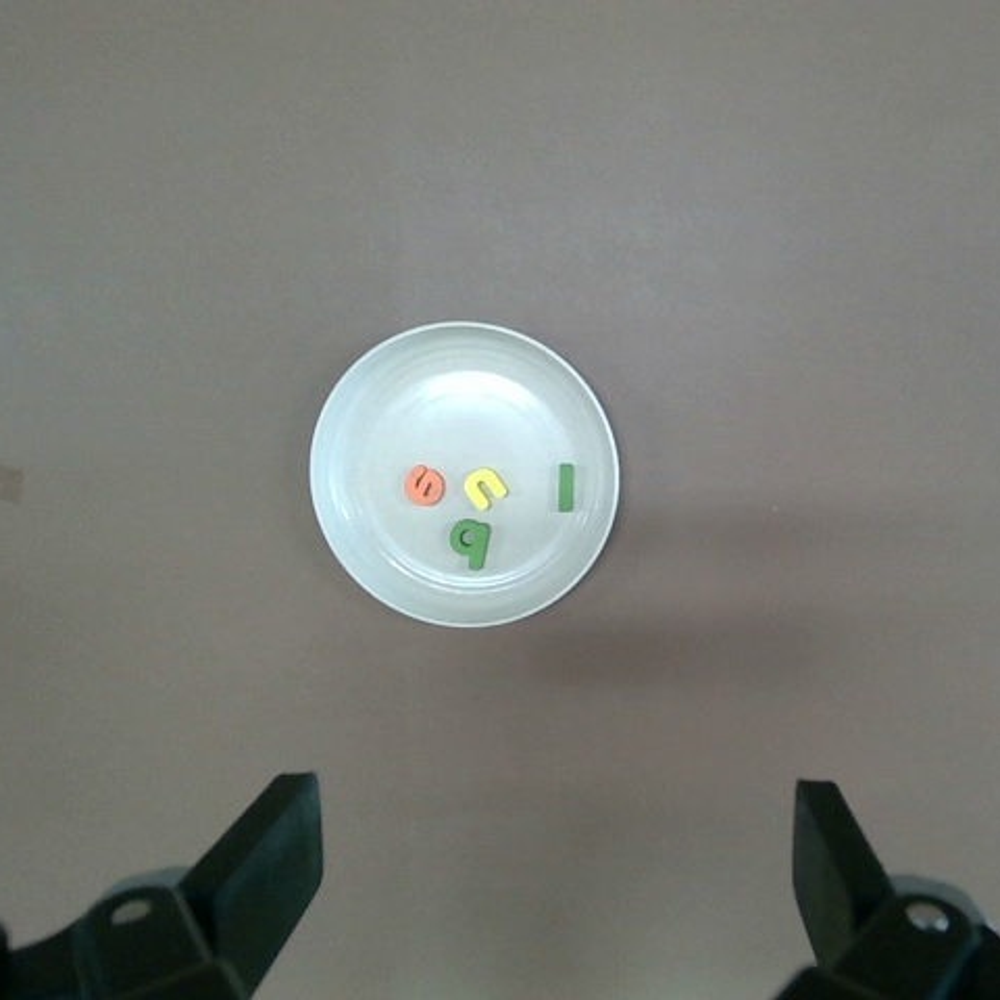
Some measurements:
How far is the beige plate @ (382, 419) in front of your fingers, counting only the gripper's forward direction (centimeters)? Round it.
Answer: Estimated 38 centimeters.
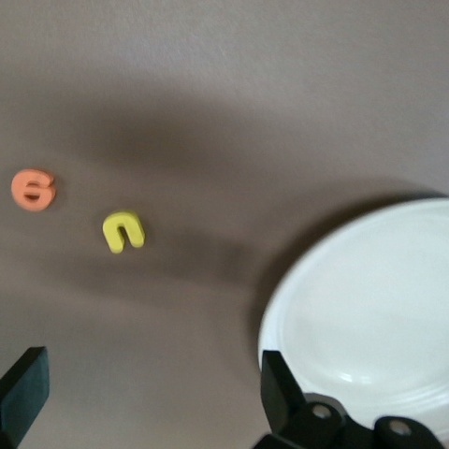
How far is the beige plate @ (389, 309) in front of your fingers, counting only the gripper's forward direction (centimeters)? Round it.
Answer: Estimated 9 centimeters.
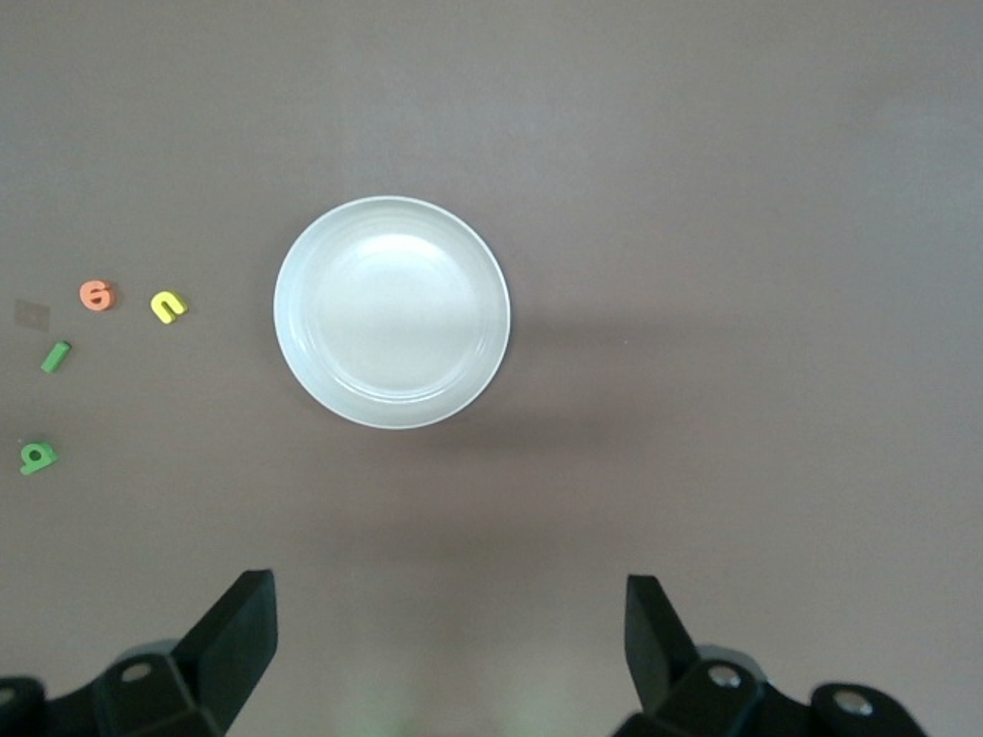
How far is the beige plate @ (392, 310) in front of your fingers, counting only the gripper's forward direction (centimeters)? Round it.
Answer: Estimated 37 centimeters.
